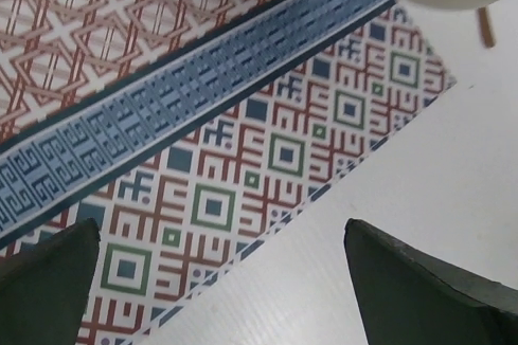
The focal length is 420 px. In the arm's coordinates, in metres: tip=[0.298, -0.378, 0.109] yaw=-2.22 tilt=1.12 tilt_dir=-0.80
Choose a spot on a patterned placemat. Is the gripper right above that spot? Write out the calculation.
Patterned placemat: pixel (174, 85)
Where the gripper would land: (174, 244)
Error right in the picture ≈ -0.003 m
Error up in the picture ≈ 0.098 m
Picture right, in the arm's axes = (cos(yaw), sin(yaw)) = (cos(-2.22), sin(-2.22)) = (-0.605, -0.797)
Picture up, in the arm's axes = (-sin(yaw), cos(yaw)) = (0.797, -0.605)
Move = error right × picture right + error up × picture up = -0.003 × (-0.605, -0.797) + 0.098 × (0.797, -0.605) = (0.080, -0.057) m
Target = tip + move = (0.298, -0.378) + (0.080, -0.057) = (0.378, -0.435) m
Distance to move = √(0.080² + (-0.057)²) = 0.098 m
Lined up (within 0.02 m)? 0.098 ≥ 0.02, so no
